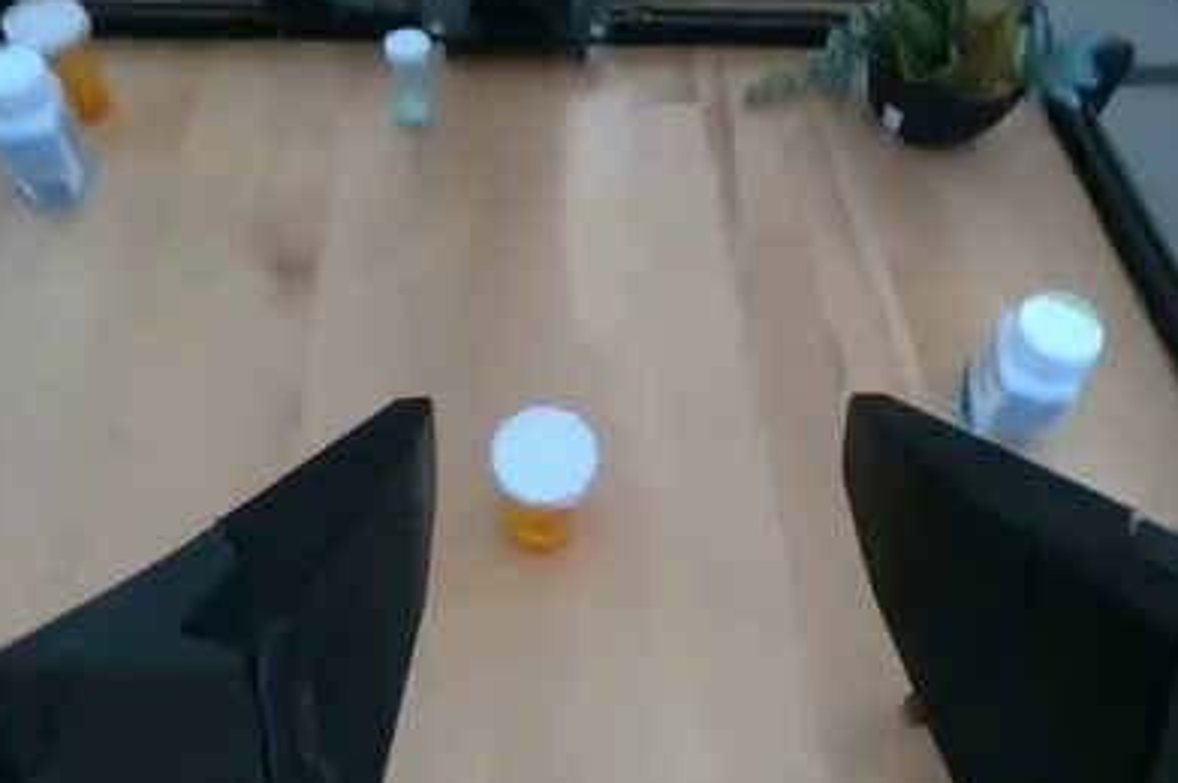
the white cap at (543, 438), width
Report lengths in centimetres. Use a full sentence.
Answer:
The real width of the white cap at (543, 438) is roughly 4cm.
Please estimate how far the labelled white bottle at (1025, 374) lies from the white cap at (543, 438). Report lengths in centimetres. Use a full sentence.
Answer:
The straight-line distance between the labelled white bottle at (1025, 374) and the white cap at (543, 438) is 23cm.
